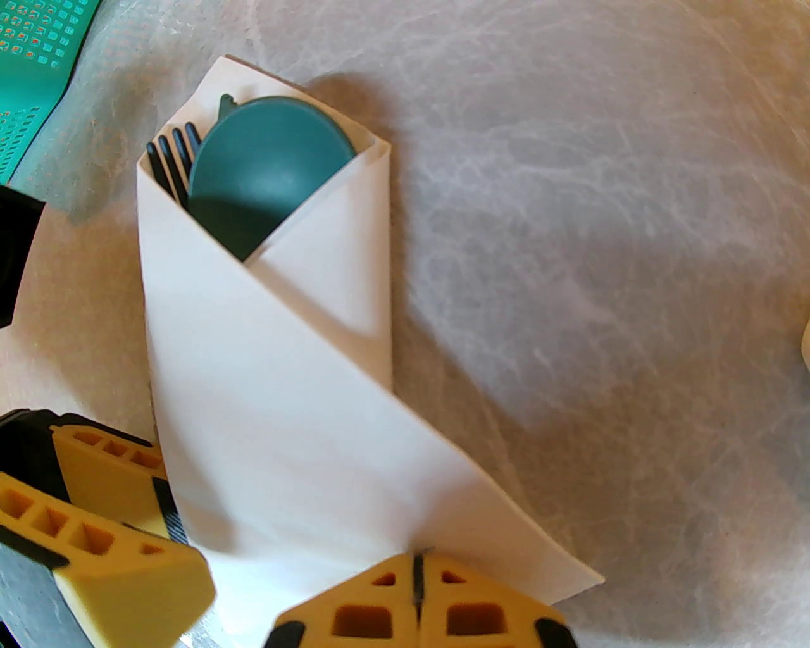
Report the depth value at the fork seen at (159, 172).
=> 8.2 cm.
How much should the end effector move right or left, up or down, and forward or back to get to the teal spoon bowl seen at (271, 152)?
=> Left by 3.0 cm, then up by 8.5 cm, then forward by 2.6 cm.
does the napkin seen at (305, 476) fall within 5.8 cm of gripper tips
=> Yep.
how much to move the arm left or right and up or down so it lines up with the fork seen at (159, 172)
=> Left by 6.4 cm, then up by 8.5 cm.
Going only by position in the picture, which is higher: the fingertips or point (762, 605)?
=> The fingertips.
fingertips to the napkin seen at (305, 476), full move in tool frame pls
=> Left by 2.5 cm, then up by 2.2 cm, then forward by 0.6 cm.
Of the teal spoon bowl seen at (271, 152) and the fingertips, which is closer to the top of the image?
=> The teal spoon bowl seen at (271, 152).
